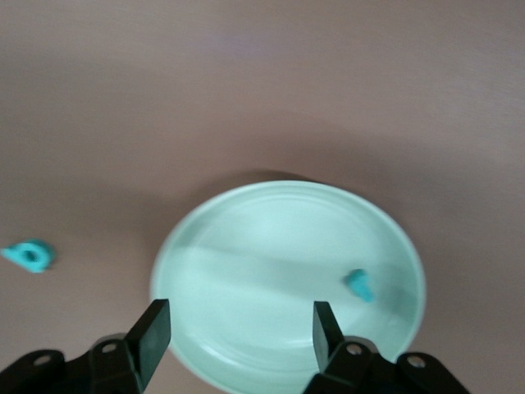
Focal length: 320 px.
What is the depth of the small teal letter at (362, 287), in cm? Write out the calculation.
True size ≈ 2.9 cm
Opposite edges: (350, 272), (373, 299)
Apparent size = √((373 − 350)² + (299 − 272)²) = 35 px
Distance = focal length × true size ÷ apparent size = 320 × 2.9 ÷ 35 = 26.5 cm
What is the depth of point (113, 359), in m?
0.10
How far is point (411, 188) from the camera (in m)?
0.23
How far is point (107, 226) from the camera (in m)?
0.25
